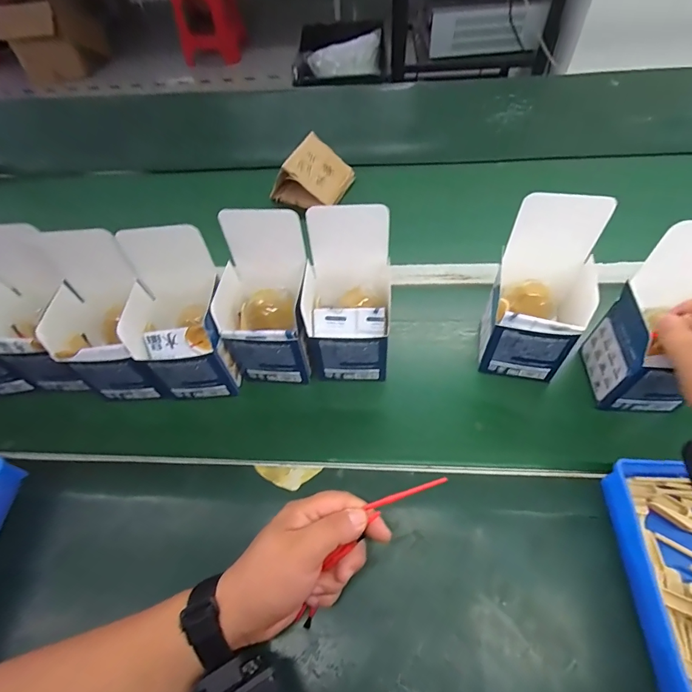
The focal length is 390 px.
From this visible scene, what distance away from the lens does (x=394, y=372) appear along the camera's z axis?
0.49 metres

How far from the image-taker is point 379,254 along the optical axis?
409mm

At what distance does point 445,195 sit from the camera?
78.8 cm

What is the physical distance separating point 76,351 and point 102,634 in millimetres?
256

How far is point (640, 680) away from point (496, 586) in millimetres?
115

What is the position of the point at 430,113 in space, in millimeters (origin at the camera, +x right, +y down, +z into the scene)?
(168, -464, 788)

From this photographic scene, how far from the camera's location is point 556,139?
2.465ft

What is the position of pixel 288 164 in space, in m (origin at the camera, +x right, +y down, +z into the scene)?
(-0.092, -0.287, 0.622)

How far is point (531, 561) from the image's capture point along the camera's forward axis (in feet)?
1.16

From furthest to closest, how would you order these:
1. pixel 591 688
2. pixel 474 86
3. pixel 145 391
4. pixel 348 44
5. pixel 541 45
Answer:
pixel 348 44 > pixel 541 45 > pixel 474 86 > pixel 145 391 > pixel 591 688

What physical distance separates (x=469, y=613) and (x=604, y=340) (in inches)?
11.89

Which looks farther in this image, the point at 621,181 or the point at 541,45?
the point at 541,45

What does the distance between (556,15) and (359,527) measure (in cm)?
219.1

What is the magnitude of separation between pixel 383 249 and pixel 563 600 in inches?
13.98

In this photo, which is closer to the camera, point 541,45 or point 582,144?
point 582,144

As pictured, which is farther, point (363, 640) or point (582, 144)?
point (582, 144)

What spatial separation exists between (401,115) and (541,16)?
143.6 cm

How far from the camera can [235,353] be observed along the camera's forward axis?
0.45 m

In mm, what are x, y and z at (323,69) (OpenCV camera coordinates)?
(-130, -1622, 2311)

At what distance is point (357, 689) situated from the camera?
1.026ft

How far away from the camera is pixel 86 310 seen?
465mm

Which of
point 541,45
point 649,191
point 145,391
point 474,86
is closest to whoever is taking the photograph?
point 145,391

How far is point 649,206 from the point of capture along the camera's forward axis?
73.1cm
